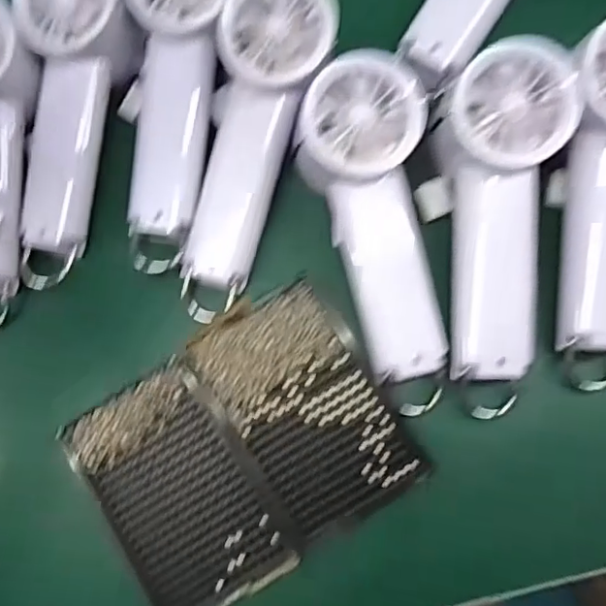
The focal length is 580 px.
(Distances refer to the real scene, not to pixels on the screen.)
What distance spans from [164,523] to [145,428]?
0.058 metres

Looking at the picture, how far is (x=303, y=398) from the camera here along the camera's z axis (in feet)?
1.119

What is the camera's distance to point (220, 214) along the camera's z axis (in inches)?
13.93

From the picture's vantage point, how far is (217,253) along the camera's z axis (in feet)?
1.164

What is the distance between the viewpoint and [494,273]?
34.4 centimetres

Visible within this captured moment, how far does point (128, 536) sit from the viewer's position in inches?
12.79

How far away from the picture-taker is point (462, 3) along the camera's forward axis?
37.2 centimetres

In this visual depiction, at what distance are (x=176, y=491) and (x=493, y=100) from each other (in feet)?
0.923

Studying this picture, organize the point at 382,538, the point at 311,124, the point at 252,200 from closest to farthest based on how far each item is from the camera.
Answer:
the point at 311,124, the point at 252,200, the point at 382,538

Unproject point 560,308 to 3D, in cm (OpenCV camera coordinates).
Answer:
(14.6, 0.5, 35.4)

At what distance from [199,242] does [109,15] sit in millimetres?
141

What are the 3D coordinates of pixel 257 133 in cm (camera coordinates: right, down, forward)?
(-2.9, -10.0, 35.2)

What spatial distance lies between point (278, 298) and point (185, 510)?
0.457 feet

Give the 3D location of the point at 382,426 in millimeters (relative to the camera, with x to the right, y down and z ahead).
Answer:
(45, 73, 340)

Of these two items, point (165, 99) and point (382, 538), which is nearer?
point (165, 99)

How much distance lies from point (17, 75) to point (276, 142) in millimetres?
164

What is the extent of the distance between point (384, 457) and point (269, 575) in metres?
0.094

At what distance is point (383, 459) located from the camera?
33.6 centimetres

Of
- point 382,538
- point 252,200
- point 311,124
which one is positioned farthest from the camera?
point 382,538

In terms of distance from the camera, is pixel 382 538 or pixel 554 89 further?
pixel 382 538

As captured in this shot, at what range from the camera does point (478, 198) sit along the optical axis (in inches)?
13.62

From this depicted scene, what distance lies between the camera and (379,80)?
328 mm
